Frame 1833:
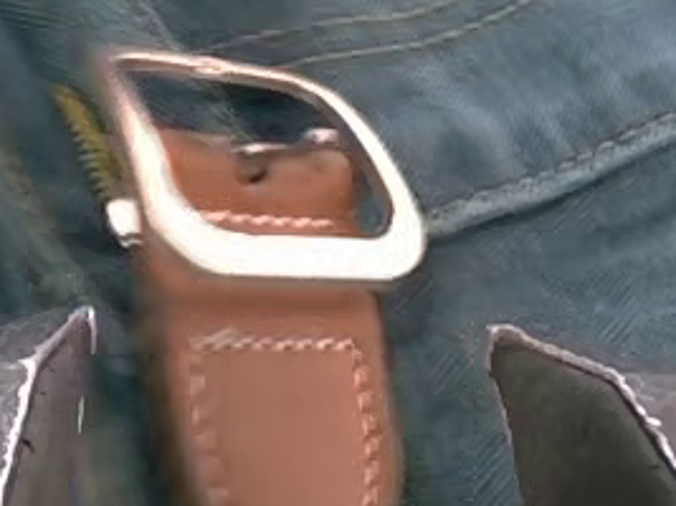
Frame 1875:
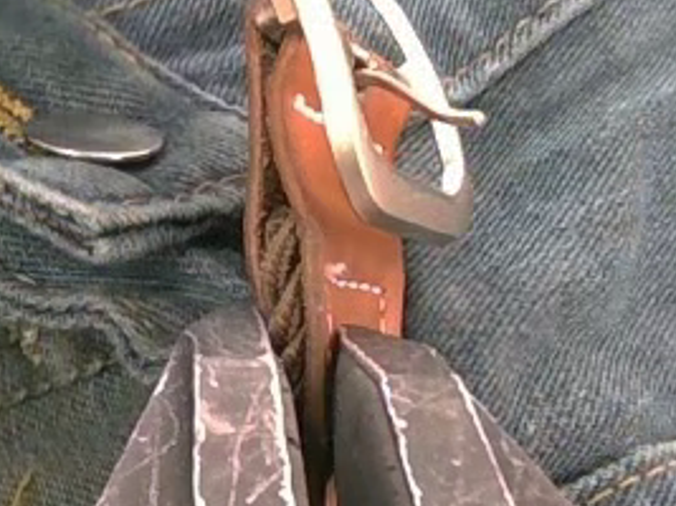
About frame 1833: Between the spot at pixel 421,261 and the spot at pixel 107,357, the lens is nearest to the spot at pixel 107,357.
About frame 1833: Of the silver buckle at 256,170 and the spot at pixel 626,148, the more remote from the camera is the spot at pixel 626,148.
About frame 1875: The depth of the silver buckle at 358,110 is 100 mm.
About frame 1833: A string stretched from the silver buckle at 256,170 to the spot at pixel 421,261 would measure 31 mm.
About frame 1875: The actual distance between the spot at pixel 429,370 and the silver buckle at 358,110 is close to 28 mm.
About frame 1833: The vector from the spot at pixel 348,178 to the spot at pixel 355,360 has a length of 27 mm.
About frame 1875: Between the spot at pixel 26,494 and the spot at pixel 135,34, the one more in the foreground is the spot at pixel 26,494.
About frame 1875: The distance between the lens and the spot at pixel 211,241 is 119 mm.
